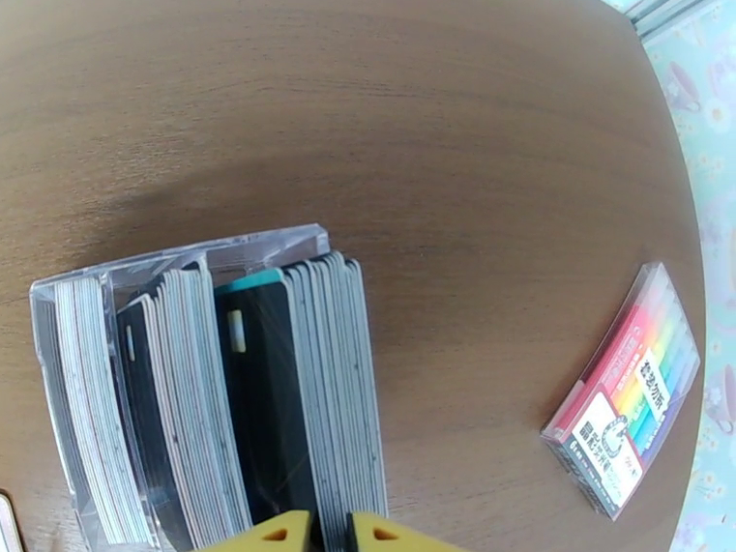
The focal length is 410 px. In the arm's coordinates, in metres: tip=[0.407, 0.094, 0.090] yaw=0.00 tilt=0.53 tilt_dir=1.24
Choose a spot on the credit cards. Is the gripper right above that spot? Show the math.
Credit cards: at (253, 397)
Where the gripper would land: (353, 515)
Gap right in the image ≈ -0.023 m
Gap up in the image ≈ 0.028 m
Image right, in the arm's axes = (cos(yaw), sin(yaw)) = (cos(0.00), sin(0.00)) = (1.000, 0.000)
Image up, in the arm's axes = (-sin(yaw), cos(yaw)) = (0.000, 1.000)
Move = gap right × image right + gap up × image up = -0.023 × (1.000, 0.000) + 0.028 × (0.000, 1.000) = (-0.023, 0.028) m
Goal = tip + move = (0.407, 0.094) + (-0.023, 0.028) = (0.384, 0.122) m
Distance to move = √((-0.023)² + 0.028²) = 0.036 m
Lined up (within 0.02 m)? 0.036 ≥ 0.02, so no
